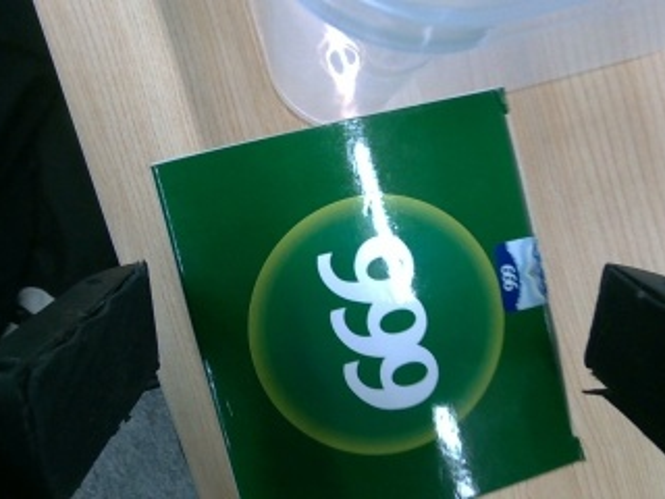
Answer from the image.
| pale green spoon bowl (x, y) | Not visible. |
